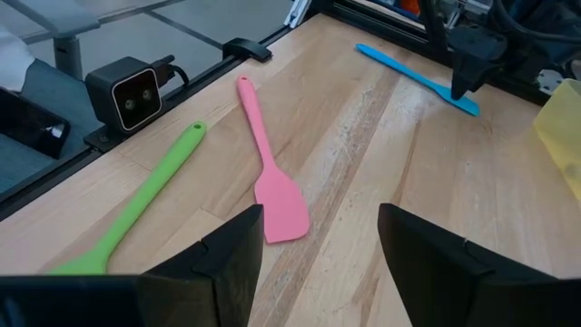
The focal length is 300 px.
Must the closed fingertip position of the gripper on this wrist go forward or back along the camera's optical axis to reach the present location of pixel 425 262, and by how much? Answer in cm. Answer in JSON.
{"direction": "back", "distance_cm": 3.4}

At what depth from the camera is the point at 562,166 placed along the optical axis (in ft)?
1.185

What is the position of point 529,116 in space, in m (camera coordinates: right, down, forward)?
(0.363, -0.073, 0.445)

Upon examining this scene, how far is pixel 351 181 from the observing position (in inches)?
10.77

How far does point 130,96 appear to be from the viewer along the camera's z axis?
232 millimetres

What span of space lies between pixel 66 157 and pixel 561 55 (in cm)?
52.4

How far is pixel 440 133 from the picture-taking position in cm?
36.0

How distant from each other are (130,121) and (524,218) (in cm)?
38.0

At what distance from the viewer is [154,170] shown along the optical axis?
22.9cm

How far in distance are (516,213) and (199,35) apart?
7.025 ft

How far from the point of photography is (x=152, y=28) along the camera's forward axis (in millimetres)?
1951

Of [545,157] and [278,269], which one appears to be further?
[545,157]

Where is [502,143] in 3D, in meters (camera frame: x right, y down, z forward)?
(0.272, -0.028, 0.377)

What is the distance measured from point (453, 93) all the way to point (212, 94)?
0.323 m

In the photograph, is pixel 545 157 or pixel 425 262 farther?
pixel 545 157

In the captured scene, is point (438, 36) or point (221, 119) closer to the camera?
point (221, 119)

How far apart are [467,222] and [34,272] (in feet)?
1.077

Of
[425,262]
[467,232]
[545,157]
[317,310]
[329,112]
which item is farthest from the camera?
[545,157]

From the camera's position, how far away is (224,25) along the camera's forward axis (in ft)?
7.235

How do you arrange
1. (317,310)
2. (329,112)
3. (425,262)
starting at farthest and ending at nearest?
1. (329,112)
2. (317,310)
3. (425,262)

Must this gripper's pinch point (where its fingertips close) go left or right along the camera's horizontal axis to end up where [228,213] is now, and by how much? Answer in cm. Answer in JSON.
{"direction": "left", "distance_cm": 5.9}

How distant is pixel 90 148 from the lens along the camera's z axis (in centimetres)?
23.6

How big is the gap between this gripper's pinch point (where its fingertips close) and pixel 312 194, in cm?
14.4

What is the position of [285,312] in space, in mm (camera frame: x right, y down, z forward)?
(-4, 93, 184)

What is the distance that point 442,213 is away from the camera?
27.0 cm

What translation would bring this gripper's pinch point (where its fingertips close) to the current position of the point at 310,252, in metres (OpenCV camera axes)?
(0.003, 0.046, 0.106)

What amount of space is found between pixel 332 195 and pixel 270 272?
0.089 m
